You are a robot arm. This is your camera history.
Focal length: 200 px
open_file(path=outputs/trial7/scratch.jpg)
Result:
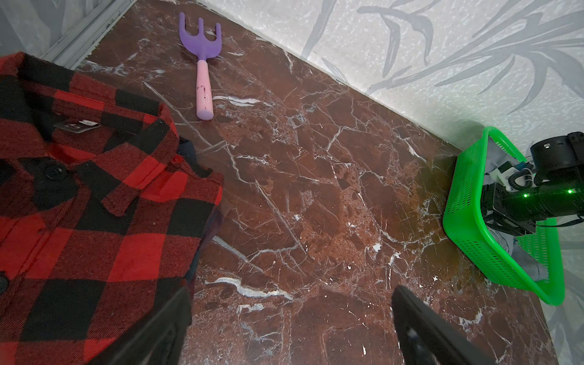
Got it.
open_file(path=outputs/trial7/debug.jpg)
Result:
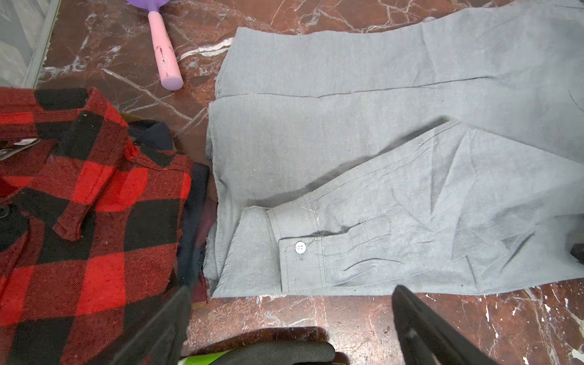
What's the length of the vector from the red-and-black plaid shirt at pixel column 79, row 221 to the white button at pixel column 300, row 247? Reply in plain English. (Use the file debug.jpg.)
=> 0.198 m
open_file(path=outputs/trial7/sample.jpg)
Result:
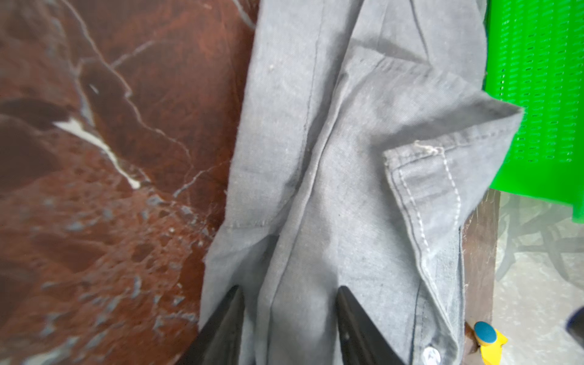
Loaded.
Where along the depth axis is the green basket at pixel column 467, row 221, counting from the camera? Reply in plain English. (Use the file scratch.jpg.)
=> Its depth is about 0.422 m.
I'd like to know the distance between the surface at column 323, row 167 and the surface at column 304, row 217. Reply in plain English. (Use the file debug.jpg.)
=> About 0.065 m apart.
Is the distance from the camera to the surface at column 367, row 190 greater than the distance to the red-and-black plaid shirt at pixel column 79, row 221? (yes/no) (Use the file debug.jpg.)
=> Yes.
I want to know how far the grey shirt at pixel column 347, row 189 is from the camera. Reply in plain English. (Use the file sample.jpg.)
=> Close to 0.097 m.
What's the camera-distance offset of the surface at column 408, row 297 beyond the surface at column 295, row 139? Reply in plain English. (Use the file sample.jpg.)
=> About 0.030 m further away.
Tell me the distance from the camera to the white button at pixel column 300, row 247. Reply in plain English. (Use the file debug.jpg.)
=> About 0.230 m from the camera.
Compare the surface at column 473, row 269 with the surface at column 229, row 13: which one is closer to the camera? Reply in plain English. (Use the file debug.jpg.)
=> The surface at column 473, row 269, I think.
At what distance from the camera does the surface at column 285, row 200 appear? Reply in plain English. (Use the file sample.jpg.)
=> Looks like 0.093 m.
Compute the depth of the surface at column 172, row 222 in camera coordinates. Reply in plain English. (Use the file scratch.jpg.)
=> It's roughly 0.202 m from the lens.
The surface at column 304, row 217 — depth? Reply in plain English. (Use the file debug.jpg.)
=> It's roughly 0.235 m from the lens.
